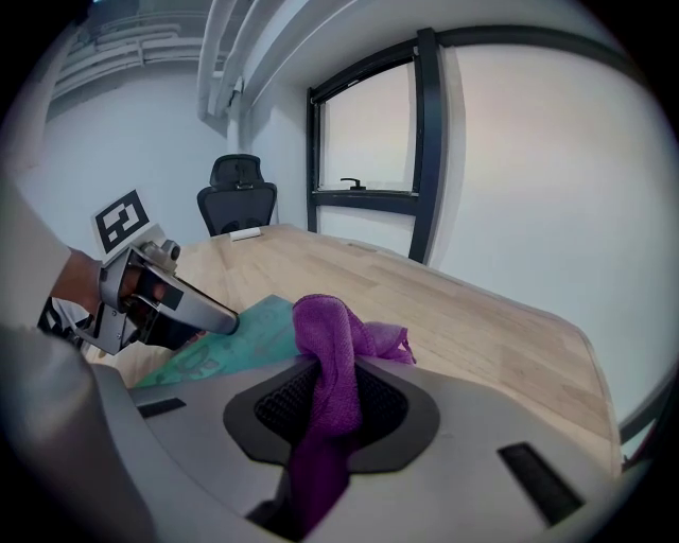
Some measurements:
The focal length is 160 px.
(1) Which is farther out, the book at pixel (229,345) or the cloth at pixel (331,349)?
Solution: book
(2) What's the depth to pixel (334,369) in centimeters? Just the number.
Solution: 9.2
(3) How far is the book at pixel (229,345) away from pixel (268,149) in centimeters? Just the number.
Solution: 134.3
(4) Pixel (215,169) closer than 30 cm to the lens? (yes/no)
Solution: No
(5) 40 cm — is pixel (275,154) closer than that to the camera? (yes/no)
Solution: No
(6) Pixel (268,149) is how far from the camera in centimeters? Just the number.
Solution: 94.5
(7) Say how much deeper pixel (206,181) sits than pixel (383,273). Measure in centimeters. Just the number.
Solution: 88.0
